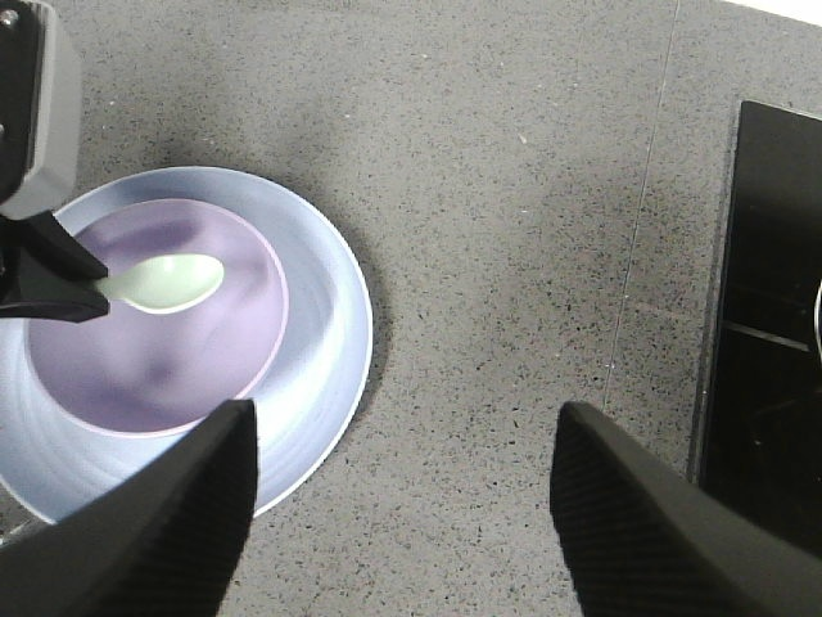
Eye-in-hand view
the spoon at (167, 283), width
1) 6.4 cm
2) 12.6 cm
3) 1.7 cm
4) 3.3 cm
4) 3.3 cm
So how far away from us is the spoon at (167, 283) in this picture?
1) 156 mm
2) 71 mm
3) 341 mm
3) 341 mm
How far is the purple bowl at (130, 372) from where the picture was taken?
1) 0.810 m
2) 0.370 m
2) 0.370 m
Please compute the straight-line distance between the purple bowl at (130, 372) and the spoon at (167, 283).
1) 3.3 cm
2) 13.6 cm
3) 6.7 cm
3) 6.7 cm
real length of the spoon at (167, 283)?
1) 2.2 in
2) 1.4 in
1) 2.2 in
